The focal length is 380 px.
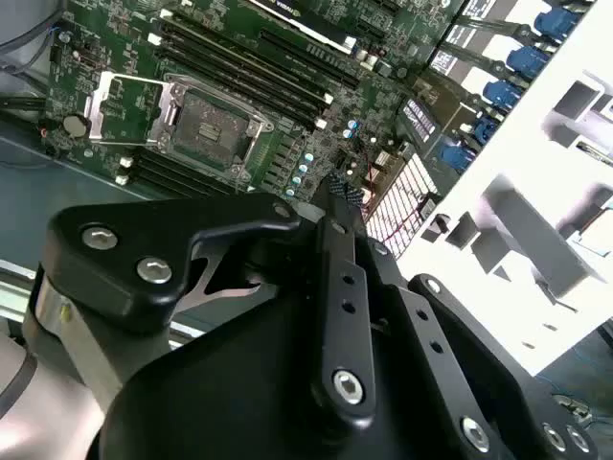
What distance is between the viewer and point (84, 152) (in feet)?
1.185

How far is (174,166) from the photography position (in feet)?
1.200

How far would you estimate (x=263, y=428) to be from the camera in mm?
58

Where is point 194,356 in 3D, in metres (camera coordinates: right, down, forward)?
(-0.019, 0.022, 0.065)

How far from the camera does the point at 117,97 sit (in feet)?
1.101

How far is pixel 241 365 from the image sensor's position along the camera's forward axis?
67 millimetres

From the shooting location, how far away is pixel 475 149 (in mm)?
221

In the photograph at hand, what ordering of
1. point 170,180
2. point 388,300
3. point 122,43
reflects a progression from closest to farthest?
point 388,300 → point 122,43 → point 170,180

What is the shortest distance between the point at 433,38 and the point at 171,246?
0.301m

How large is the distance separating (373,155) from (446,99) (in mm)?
110

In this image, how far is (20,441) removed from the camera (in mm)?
361

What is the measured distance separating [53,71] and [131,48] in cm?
7.7

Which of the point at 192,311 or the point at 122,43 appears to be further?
the point at 122,43

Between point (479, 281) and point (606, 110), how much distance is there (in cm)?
21.8

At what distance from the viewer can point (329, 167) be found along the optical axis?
0.363 m

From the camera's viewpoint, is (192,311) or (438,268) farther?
(438,268)

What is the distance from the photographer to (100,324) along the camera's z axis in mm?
69

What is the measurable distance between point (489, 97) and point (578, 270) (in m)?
0.154

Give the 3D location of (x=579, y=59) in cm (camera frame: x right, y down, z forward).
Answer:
(12.5, -7.6, 17.0)

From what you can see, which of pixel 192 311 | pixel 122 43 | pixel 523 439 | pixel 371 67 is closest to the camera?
pixel 523 439

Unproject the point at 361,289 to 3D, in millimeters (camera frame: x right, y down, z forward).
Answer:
(14, 15, 91)

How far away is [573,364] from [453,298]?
2.103 meters

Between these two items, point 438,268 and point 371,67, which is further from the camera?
point 438,268
